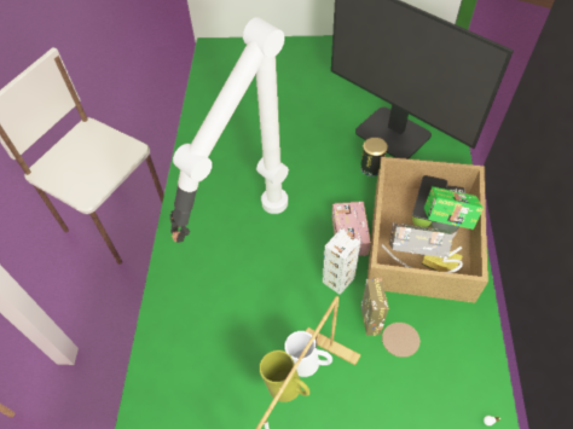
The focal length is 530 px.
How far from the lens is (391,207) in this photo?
1.713 metres

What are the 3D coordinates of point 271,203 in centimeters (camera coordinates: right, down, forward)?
(-4.9, -3.4, 169.4)

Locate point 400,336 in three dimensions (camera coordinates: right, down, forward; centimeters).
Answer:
(31.2, 33.4, 145.1)

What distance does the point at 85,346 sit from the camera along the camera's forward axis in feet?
7.681

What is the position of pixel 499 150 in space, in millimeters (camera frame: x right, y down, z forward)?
(1004, -298, 2617)

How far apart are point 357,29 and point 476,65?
0.402 meters

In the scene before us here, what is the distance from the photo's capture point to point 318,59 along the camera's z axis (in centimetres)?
215.1

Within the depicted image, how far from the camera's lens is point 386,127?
6.263ft

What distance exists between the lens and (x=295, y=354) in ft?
4.404

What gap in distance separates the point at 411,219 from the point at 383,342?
0.429 metres

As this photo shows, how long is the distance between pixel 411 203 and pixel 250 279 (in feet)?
1.867

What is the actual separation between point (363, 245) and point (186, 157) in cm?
59.9

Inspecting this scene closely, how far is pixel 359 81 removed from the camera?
1.850 meters

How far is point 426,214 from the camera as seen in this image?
1589mm

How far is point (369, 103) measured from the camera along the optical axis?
6.554 feet

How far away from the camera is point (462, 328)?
1.467 metres

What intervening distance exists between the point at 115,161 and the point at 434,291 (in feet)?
5.083

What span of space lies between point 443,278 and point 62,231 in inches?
80.90
